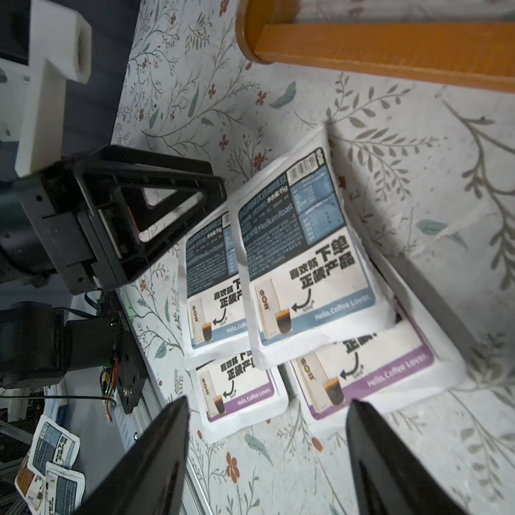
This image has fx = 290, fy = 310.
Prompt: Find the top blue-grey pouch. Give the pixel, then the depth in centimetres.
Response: (306, 267), 17 cm

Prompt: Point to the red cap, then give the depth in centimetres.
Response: no red cap visible

